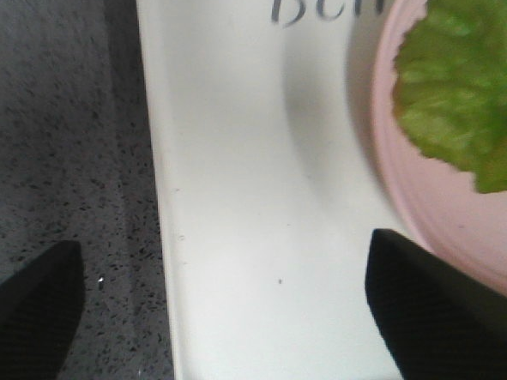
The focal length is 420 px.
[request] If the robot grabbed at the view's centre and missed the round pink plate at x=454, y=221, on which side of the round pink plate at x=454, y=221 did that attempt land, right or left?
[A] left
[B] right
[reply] A
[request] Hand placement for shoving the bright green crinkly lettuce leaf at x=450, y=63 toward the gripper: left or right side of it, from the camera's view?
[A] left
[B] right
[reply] B
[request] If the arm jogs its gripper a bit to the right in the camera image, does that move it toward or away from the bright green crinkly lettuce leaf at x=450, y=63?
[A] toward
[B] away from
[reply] A
